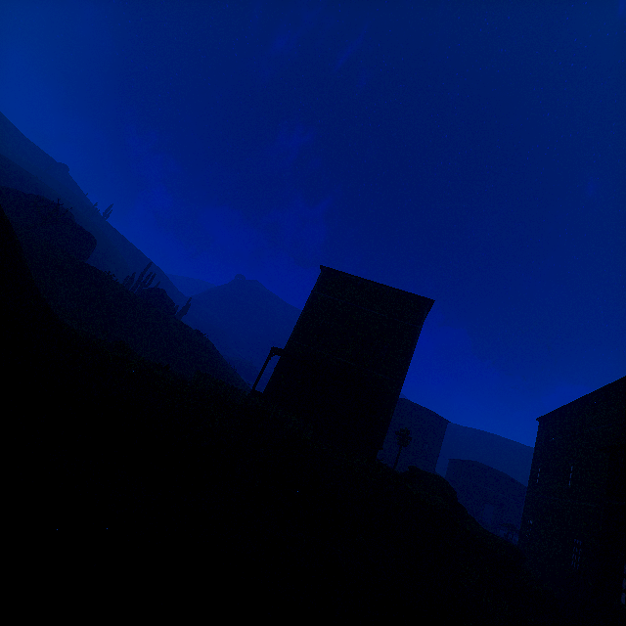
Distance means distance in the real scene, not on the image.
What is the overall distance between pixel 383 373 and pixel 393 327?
323 cm

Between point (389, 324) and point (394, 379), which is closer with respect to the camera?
point (394, 379)

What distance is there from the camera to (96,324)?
24.8m

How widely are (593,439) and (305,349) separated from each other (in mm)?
17130

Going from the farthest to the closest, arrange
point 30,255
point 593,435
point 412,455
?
1. point 412,455
2. point 30,255
3. point 593,435

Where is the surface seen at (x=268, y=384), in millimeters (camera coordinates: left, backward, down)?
(2946, -20719, 4759)

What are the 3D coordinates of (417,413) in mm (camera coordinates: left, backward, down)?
(-14904, -44781, 14344)

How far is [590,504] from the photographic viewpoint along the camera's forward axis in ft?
51.8

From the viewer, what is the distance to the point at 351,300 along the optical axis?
22.3m

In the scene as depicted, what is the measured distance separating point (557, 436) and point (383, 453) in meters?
24.3

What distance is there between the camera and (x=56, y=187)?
2680 inches

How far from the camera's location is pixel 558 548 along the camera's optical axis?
1775 centimetres

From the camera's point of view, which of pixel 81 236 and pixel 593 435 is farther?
pixel 81 236

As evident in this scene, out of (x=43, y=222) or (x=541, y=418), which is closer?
(x=541, y=418)

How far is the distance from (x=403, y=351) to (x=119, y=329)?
23561 millimetres

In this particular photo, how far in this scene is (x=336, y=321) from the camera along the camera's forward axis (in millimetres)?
21859

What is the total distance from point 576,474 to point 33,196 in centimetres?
5405

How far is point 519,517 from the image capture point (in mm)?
40906

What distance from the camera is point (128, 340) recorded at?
27.4 metres

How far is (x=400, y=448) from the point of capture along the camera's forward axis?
974 inches

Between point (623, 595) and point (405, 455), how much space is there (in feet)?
111

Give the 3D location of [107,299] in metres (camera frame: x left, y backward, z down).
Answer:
(17.81, -27.08, -1.14)

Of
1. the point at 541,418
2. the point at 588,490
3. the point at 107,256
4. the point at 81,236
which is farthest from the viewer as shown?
the point at 107,256
